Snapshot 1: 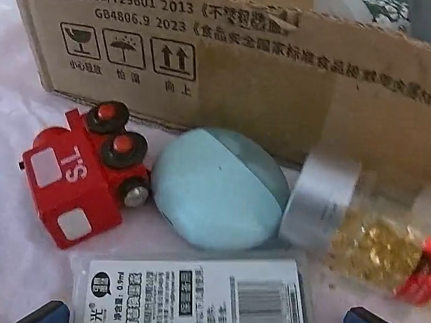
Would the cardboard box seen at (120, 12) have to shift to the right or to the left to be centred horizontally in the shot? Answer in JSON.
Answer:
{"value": "right"}
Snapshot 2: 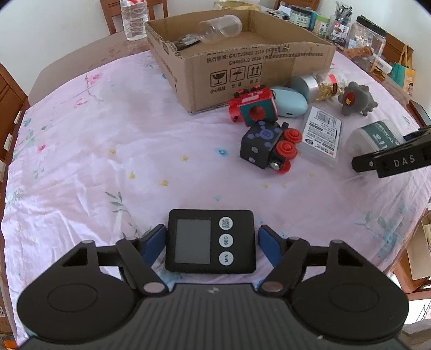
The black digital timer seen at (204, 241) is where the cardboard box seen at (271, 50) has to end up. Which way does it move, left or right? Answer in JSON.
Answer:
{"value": "left"}
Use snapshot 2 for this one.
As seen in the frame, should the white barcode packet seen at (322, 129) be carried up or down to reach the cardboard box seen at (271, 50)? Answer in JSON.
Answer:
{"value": "up"}
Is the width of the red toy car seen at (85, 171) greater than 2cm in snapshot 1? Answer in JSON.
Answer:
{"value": true}
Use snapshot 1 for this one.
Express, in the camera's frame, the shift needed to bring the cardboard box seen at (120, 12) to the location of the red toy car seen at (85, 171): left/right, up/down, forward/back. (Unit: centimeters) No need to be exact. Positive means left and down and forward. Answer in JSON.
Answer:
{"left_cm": 1, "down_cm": 7, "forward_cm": 0}
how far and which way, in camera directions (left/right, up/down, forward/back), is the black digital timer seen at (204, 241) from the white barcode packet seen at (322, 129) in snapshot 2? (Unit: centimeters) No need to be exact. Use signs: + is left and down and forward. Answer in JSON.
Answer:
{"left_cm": 14, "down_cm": 11, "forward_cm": -6}
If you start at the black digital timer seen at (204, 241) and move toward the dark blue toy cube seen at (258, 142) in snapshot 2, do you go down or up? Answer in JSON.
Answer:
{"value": "up"}
